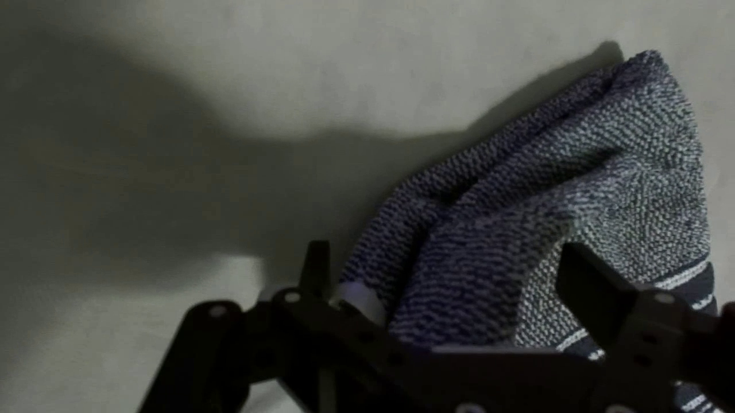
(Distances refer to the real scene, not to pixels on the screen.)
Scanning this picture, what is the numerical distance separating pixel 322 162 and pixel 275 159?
1.9cm

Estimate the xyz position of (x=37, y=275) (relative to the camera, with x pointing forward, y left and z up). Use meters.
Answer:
(0.150, 0.118, -0.024)

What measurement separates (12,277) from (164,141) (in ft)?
0.230

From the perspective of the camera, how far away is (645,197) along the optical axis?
214 mm

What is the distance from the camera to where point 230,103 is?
0.162 metres

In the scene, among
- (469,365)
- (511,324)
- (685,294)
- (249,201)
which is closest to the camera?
(469,365)

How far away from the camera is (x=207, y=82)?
157 millimetres

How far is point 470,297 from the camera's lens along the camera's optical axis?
125 mm

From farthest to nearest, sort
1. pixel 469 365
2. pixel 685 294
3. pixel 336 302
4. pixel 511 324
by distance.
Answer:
pixel 685 294 > pixel 336 302 > pixel 511 324 > pixel 469 365

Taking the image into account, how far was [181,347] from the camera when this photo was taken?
0.308 feet

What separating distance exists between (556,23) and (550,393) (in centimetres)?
18.5

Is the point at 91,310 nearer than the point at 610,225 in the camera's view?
Yes

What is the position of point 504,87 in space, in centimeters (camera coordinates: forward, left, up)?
(20.3, -6.5, 5.8)

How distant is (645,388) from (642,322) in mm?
27

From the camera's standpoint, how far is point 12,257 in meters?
0.147

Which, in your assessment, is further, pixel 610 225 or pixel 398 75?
pixel 610 225

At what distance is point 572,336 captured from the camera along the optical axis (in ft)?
0.686

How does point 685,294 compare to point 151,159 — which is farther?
point 685,294

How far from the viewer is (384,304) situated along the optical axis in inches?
6.12

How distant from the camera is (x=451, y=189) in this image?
0.613ft

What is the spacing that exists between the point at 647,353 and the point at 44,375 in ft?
0.637

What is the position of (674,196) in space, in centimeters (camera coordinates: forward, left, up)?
(21.7, -15.7, 0.6)

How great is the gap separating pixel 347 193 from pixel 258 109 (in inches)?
1.99
